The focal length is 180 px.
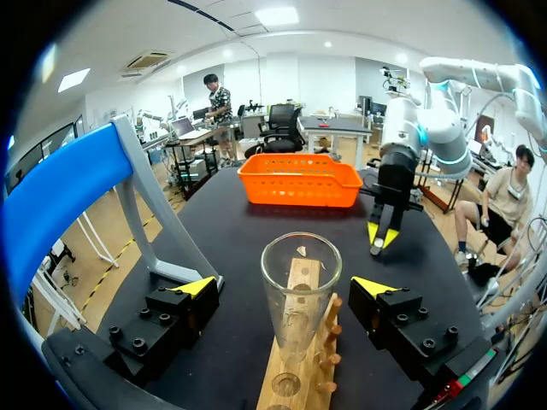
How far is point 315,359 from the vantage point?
15.5 centimetres

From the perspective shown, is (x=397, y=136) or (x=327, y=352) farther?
(x=397, y=136)

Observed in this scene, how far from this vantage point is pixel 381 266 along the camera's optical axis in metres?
0.275

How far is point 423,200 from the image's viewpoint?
183.5 cm

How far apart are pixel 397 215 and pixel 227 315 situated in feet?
1.054

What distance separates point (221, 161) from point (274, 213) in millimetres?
2630

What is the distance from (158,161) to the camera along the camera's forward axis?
12.522ft

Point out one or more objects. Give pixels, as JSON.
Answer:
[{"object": "clear glass test tube", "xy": [297, 290]}]

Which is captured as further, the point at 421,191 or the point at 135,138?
the point at 421,191

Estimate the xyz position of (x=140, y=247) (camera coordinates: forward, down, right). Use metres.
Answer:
(0.235, 0.057, -0.240)

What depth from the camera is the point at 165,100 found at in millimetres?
3902

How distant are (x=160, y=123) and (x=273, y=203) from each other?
2.586 m

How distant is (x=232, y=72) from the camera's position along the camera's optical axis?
3.921 metres

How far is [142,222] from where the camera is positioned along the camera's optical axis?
171.8cm

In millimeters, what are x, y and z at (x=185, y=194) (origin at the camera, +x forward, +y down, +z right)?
(2061, -243, -1221)

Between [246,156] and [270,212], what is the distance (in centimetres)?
143.1

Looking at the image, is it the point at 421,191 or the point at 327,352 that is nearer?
the point at 327,352

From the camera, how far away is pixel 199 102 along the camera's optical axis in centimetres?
456.9
